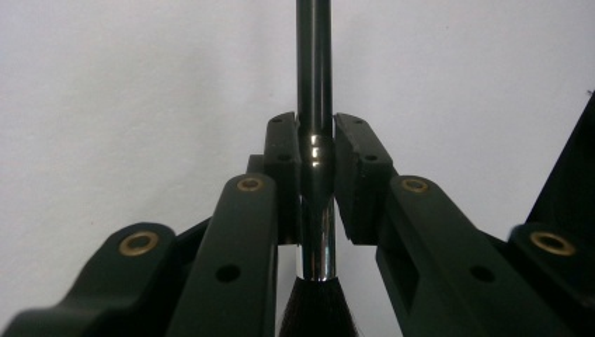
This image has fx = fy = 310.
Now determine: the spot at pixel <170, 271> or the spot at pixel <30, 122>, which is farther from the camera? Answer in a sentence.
I think the spot at pixel <30, 122>.
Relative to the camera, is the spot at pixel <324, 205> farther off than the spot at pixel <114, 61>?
No
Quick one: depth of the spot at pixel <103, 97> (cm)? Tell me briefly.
Roughly 15.5 centimeters from the viewpoint.
